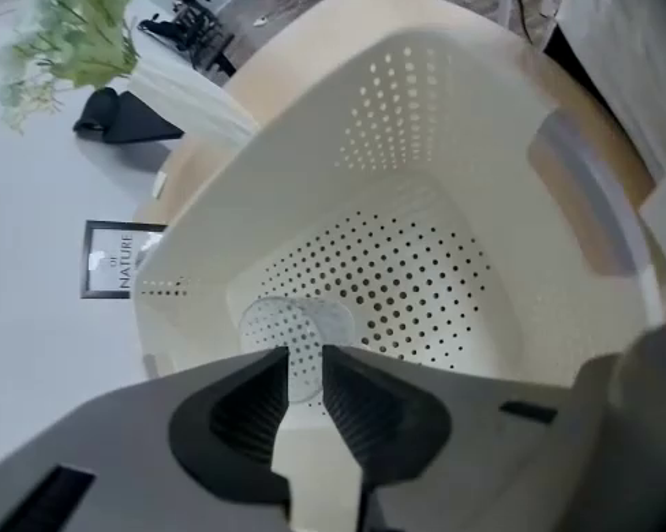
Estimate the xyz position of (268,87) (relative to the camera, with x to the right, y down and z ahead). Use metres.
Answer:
(-0.119, -0.360, 0.316)

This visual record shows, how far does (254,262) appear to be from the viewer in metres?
0.266

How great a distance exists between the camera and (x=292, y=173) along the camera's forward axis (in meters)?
0.160

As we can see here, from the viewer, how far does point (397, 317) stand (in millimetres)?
218

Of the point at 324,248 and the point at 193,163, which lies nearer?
the point at 324,248

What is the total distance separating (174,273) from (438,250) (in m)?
0.293

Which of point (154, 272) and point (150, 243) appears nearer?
point (154, 272)

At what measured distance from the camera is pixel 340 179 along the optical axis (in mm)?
195

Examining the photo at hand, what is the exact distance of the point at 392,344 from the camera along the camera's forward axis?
0.713 ft

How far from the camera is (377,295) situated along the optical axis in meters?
0.224

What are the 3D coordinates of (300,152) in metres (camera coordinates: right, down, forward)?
(-0.023, -0.088, 0.143)

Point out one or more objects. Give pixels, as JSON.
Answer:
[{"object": "cup", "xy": [294, 333]}]

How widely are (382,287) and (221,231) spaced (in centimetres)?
17.8

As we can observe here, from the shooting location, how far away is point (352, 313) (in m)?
0.232

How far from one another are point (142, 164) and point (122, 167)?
0.314 feet

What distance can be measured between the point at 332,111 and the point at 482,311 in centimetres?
22.5

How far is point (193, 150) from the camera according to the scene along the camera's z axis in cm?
37.2

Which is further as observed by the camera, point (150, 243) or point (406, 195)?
point (150, 243)
